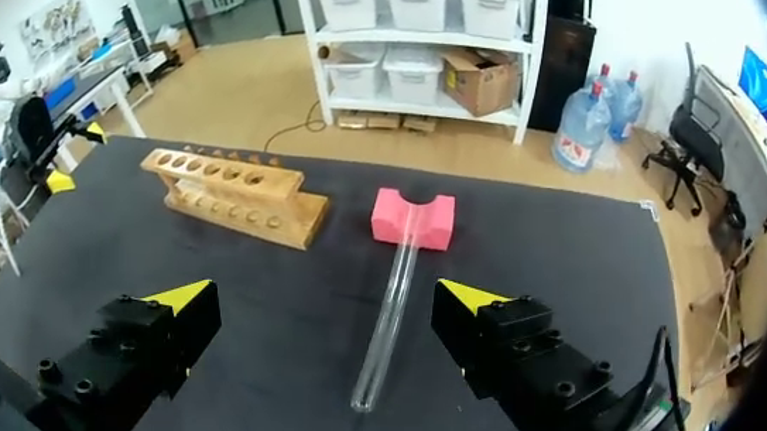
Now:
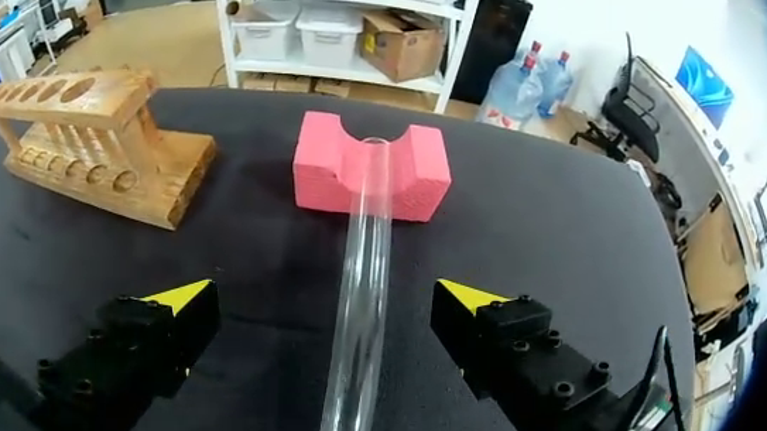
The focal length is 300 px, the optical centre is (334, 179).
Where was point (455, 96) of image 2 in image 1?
[533, 126]
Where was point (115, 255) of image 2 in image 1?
[267, 262]
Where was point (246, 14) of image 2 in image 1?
[336, 57]
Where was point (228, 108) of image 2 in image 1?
[334, 175]
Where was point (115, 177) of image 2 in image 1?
[266, 219]
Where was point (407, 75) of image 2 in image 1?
[487, 109]
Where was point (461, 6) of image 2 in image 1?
[529, 38]
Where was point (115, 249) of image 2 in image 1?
[267, 259]
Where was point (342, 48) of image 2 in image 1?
[426, 87]
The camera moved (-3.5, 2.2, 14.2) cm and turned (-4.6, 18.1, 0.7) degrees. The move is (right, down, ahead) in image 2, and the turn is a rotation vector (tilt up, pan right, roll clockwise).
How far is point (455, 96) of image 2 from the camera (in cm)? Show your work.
Same point in image 1: (533, 126)
Lens distortion: too large to triangulate
Depth ≈ 159.8 cm
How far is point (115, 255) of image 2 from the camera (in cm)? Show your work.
Same point in image 1: (267, 262)
Lens distortion: too large to triangulate
Depth ≈ 13.9 cm
